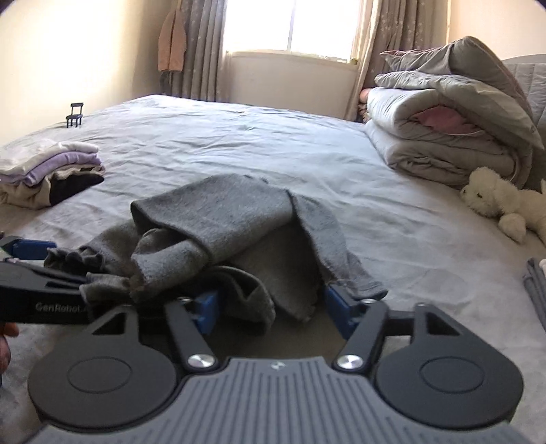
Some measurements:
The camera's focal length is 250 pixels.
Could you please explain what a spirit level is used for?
A spirit level is used to check whether a surface is perfectly horizontal or vertical.
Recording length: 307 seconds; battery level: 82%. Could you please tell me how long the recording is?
307 seconds.
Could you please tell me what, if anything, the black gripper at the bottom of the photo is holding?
The gripper looks open and doesn't appear to be holding anything.
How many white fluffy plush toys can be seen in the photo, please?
Just one.
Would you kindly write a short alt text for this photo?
A black robot gripper faces a rumpled grey garment on a bed, with a bright window behind.
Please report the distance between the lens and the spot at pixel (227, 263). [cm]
14.1 cm
